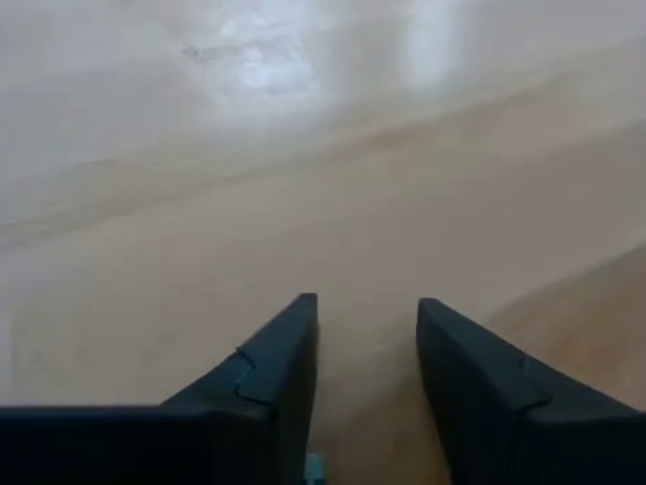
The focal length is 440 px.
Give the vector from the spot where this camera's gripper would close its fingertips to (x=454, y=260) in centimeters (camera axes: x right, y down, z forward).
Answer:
(2.1, -1.5, 0.1)

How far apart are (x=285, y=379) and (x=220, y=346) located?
0.032 m

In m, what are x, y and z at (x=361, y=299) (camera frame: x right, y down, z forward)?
(0.009, 0.013, 0.103)

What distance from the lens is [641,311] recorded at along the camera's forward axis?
0.105m

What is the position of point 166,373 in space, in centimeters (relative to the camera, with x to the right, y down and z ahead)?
(-3.3, 2.8, 9.2)

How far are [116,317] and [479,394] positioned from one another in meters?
0.080

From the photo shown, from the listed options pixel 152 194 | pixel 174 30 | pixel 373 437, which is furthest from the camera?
pixel 174 30

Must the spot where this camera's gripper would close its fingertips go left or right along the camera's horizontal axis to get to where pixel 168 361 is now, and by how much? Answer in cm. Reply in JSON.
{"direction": "left", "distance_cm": 4.5}

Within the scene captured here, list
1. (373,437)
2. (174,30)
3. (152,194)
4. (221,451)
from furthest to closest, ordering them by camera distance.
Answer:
(174,30), (152,194), (373,437), (221,451)

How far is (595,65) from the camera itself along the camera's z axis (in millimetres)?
161

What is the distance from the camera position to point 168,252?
4.16 inches

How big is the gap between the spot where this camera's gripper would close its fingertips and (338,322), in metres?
0.014

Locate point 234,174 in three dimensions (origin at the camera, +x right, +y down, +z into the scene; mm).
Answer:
(-24, -18, 119)

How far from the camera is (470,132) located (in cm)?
13.5

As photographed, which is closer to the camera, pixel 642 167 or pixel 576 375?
pixel 576 375

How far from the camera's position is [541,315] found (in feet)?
0.334

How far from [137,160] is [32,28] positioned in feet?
0.301

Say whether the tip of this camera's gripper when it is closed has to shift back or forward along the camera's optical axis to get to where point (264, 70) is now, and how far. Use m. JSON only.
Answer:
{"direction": "forward", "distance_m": 0.033}

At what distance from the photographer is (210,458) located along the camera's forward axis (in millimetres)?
38

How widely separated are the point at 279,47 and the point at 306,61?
0.035ft

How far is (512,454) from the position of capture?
0.062 m

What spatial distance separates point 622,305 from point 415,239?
2.11 inches

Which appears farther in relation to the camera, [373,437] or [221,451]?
[373,437]

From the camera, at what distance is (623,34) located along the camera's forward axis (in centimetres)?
17.3

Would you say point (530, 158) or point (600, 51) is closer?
point (530, 158)

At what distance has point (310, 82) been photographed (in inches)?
5.55

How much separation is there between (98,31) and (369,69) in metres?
0.103
